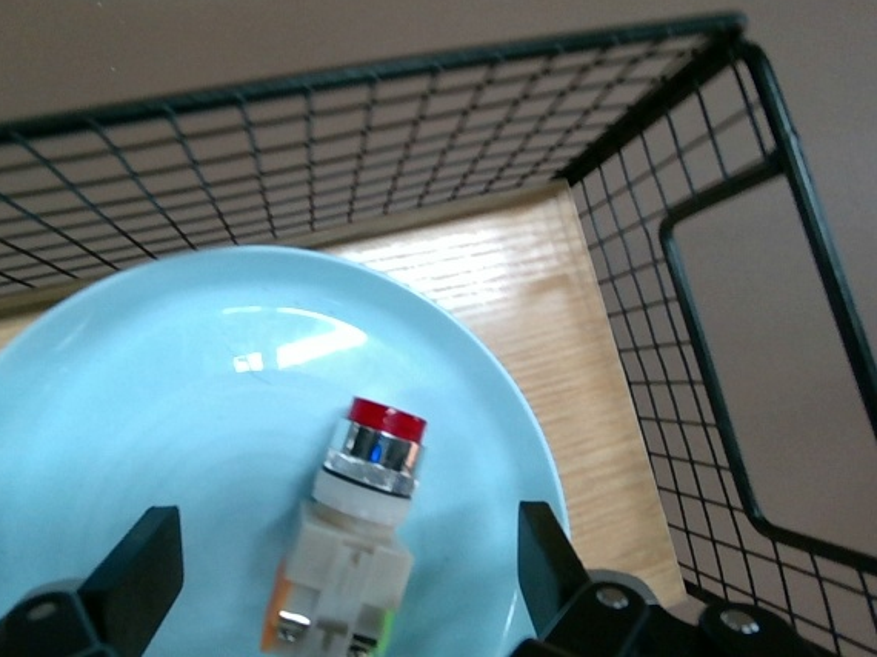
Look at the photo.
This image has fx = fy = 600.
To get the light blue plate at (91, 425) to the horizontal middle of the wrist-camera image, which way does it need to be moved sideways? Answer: Right
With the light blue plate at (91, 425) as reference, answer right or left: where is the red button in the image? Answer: Right
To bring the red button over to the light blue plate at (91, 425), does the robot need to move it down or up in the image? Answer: Up
